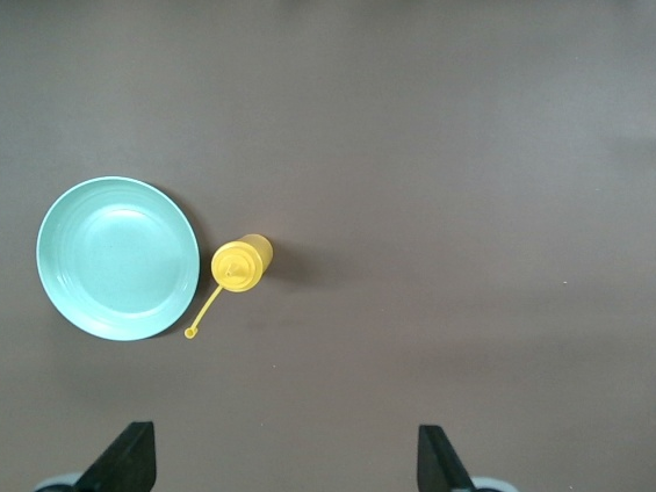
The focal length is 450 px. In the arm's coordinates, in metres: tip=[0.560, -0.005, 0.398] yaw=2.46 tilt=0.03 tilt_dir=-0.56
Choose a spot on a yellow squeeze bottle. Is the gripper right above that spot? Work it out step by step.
Yellow squeeze bottle: at (239, 265)
Where the gripper would land: (317, 280)
Error right in the image ≈ -0.067 m
Error up in the image ≈ 0.036 m
Image right, in the arm's axes = (cos(yaw), sin(yaw)) = (cos(2.46), sin(2.46)) = (-0.777, 0.630)
Image up, in the arm's axes = (-sin(yaw), cos(yaw)) = (-0.630, -0.777)
Move = error right × image right + error up × image up = -0.067 × (-0.777, 0.630) + 0.036 × (-0.630, -0.777) = (0.029, -0.070) m
Target = tip + move = (0.560, -0.005) + (0.029, -0.070) = (0.589, -0.075) m
Distance to move = √(0.029² + (-0.070)²) = 0.076 m
Lined up (within 0.02 m)? 0.076 ≥ 0.02, so no
